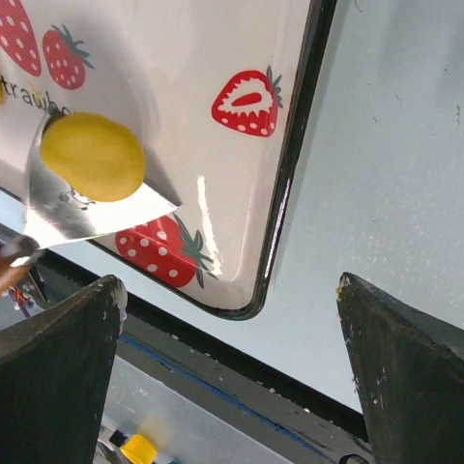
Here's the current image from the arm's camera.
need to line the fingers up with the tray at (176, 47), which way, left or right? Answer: left
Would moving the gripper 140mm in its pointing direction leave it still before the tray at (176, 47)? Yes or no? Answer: no
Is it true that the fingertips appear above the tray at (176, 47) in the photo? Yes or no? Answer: no
